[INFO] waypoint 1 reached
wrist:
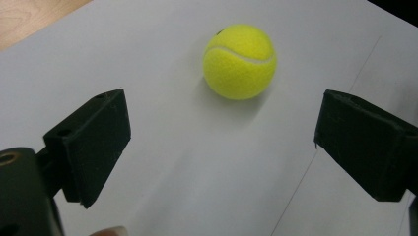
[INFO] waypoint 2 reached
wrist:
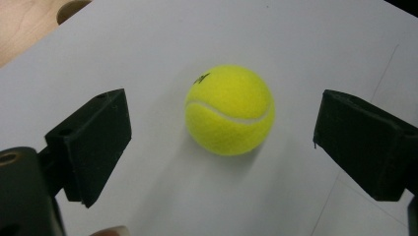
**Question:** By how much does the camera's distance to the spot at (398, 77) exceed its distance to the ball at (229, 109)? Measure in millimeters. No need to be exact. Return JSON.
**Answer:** {"answer_mm": 103}

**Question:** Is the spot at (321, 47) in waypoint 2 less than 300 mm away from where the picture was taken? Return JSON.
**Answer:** {"answer": true}

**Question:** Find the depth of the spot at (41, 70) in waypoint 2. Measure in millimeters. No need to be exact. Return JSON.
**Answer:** {"answer_mm": 197}

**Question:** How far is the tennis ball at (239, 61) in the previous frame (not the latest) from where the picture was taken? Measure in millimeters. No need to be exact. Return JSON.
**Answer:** {"answer_mm": 168}

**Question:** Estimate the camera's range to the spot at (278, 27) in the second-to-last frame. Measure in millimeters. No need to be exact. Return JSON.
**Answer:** {"answer_mm": 274}

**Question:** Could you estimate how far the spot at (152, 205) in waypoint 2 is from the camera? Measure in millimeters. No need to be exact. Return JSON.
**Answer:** {"answer_mm": 166}

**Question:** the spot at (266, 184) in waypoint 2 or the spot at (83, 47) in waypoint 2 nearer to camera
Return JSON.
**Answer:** {"answer": "spot at (266, 184) in waypoint 2"}

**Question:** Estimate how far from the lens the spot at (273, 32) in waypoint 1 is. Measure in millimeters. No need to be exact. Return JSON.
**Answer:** {"answer_mm": 269}

